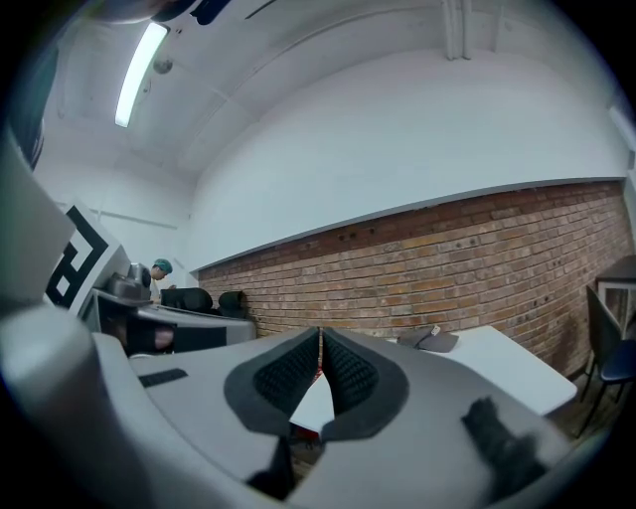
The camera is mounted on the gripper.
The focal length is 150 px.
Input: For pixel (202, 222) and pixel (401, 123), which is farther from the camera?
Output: pixel (202, 222)
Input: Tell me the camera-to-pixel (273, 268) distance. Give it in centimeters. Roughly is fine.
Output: about 120 centimetres
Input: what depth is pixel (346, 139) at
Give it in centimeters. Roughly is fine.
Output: about 85 centimetres
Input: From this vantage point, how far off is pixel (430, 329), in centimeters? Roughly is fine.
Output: about 54 centimetres
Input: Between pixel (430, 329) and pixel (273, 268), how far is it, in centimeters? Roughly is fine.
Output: about 112 centimetres
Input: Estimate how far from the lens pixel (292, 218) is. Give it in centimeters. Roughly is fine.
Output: about 98 centimetres
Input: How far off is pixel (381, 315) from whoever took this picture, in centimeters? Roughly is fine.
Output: about 78 centimetres
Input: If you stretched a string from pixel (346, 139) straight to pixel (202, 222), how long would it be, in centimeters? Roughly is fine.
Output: about 212 centimetres
